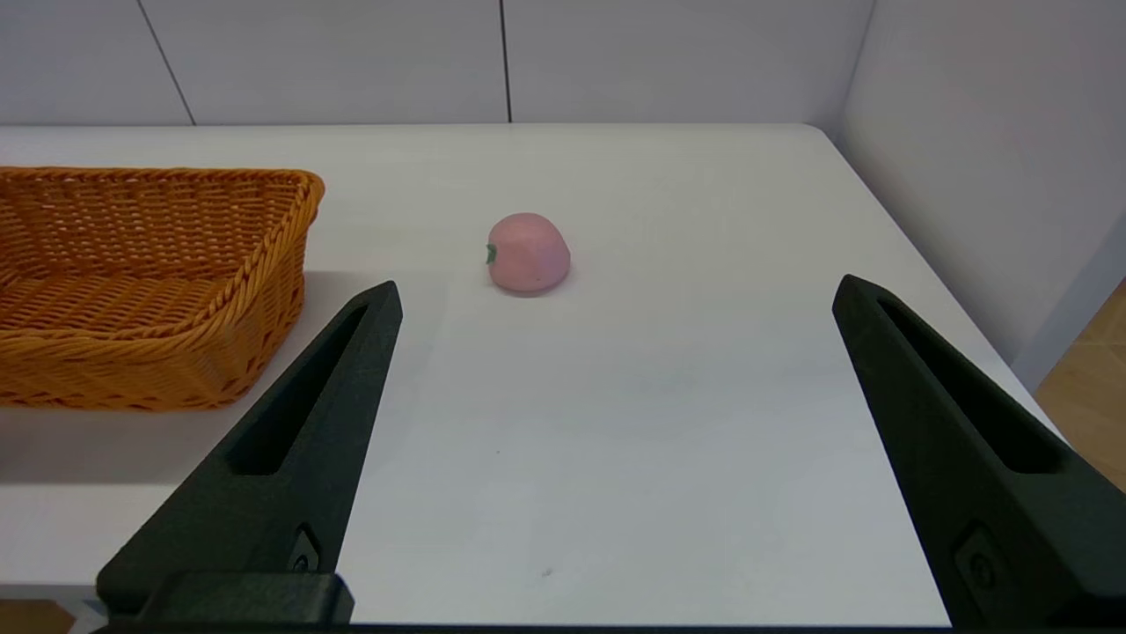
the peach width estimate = 6.3 cm
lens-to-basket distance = 45.0 cm
